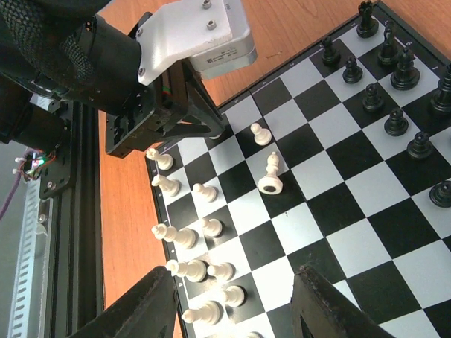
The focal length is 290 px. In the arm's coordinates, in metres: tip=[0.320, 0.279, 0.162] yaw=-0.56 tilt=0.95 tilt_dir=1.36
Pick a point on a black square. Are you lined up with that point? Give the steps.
Black square: at (383, 295)
Going straight down, the gripper lands at: (317, 296)
Offset right in the image ≈ 0.041 m
Offset up in the image ≈ 0.000 m
Image right, in the arm's axes = (cos(yaw), sin(yaw)) = (cos(-0.56), sin(-0.56)) = (0.847, -0.531)
Image up, in the arm's axes = (-sin(yaw), cos(yaw)) = (0.531, 0.847)
Move = offset right × image right + offset up × image up = 0.041 × (0.847, -0.531) + 0.000 × (0.531, 0.847) = (0.035, -0.022) m
New position = tip + move = (0.320, 0.279) + (0.035, -0.022) = (0.355, 0.257) m
Distance to move = √(0.035² + (-0.022)²) = 0.041 m
Lined up (within 0.02 m)? 0.041 ≥ 0.02, so no
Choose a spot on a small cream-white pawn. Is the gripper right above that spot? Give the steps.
Small cream-white pawn: at (164, 160)
Going straight down, the gripper lands at: (317, 296)
Offset right in the image ≈ -0.143 m
Offset up in the image ≈ 0.136 m
Image right, in the arm's axes = (cos(yaw), sin(yaw)) = (cos(-0.56), sin(-0.56)) = (0.847, -0.531)
Image up, in the arm's axes = (-sin(yaw), cos(yaw)) = (0.531, 0.847)
Move = offset right × image right + offset up × image up = -0.143 × (0.847, -0.531) + 0.136 × (0.531, 0.847) = (-0.049, 0.191) m
New position = tip + move = (0.320, 0.279) + (-0.049, 0.191) = (0.271, 0.470) m
Distance to move = √((-0.049)² + 0.191²) = 0.197 m
Lined up (within 0.02 m)? 0.197 ≥ 0.02, so no
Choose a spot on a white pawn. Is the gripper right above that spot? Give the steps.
White pawn: at (263, 137)
Going straight down, the gripper lands at: (317, 296)
Offset right in the image ≈ -0.031 m
Offset up in the image ≈ 0.133 m
Image right, in the arm's axes = (cos(yaw), sin(yaw)) = (cos(-0.56), sin(-0.56)) = (0.847, -0.531)
Image up, in the arm's axes = (-sin(yaw), cos(yaw)) = (0.531, 0.847)
Move = offset right × image right + offset up × image up = -0.031 × (0.847, -0.531) + 0.133 × (0.531, 0.847) = (0.044, 0.129) m
New position = tip + move = (0.320, 0.279) + (0.044, 0.129) = (0.364, 0.408) m
Distance to move = √(0.044² + 0.129²) = 0.136 m
Lined up (within 0.02 m)? 0.136 ≥ 0.02, so no
